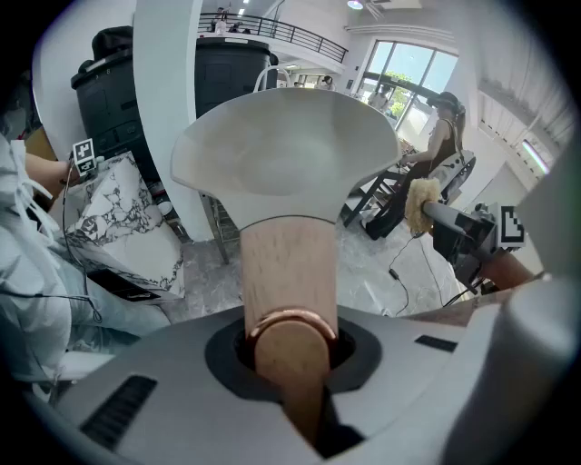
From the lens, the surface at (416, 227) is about 18.6 centimeters away.
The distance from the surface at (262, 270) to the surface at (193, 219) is 103.0 centimeters.
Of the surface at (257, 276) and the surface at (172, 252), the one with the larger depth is the surface at (172, 252).
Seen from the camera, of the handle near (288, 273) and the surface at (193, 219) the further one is the surface at (193, 219).
